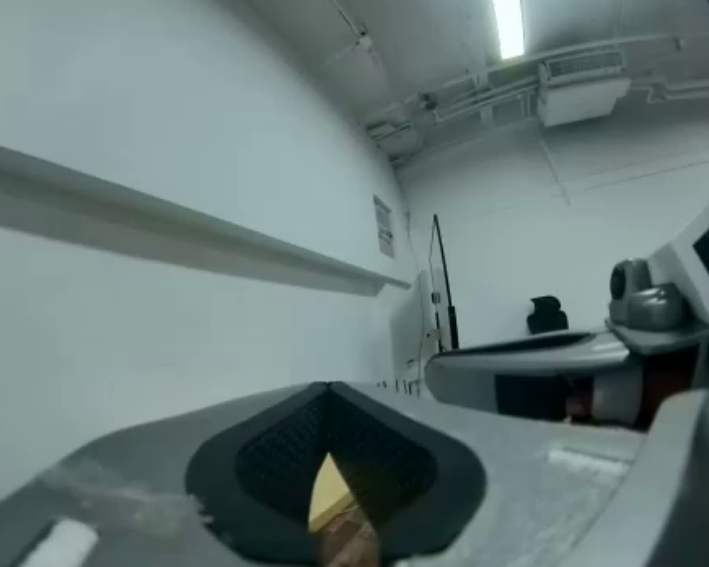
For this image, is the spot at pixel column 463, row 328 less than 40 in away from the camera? No
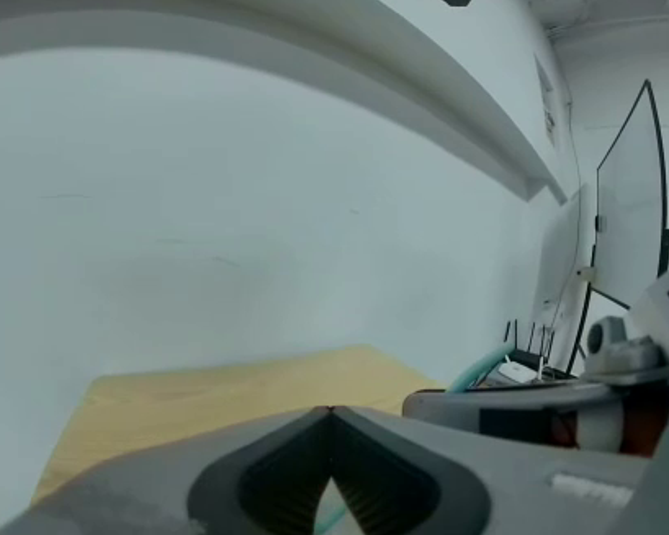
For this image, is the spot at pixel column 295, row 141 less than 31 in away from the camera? Yes
